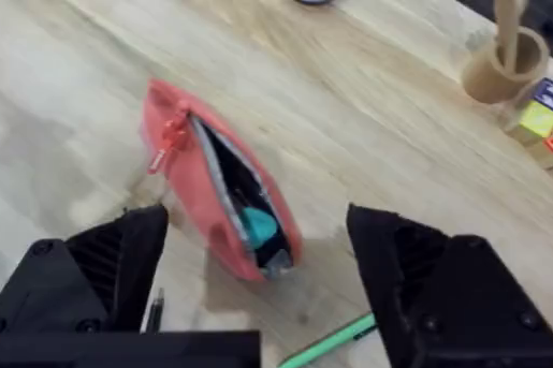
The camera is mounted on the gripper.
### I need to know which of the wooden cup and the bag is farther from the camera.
the wooden cup

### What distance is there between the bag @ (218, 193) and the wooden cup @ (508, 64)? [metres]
~0.316 m

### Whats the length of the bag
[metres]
~0.219 m

